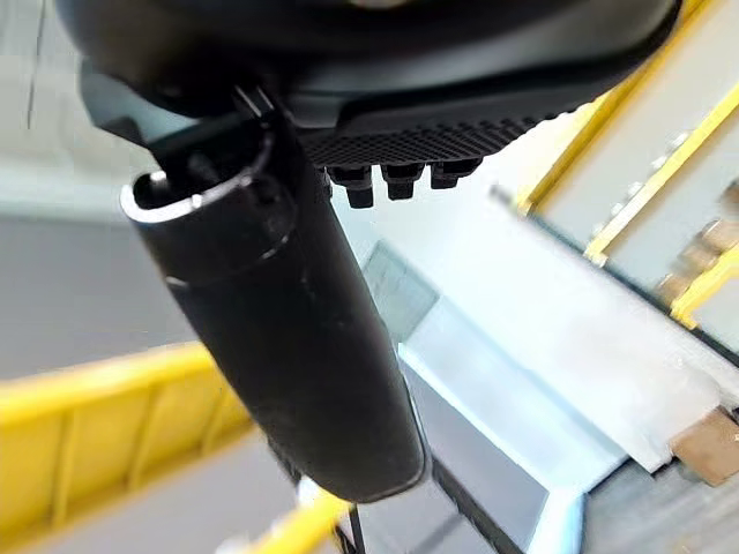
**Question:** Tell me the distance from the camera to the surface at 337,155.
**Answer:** ~7 cm

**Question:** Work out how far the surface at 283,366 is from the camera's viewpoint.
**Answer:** ~7 cm

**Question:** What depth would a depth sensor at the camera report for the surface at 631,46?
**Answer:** ~5 cm

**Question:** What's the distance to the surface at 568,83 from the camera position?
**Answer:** ~5 cm

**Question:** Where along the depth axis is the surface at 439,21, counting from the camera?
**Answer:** ~5 cm

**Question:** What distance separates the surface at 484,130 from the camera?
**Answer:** ~6 cm

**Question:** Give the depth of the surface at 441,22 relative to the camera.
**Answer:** ~5 cm

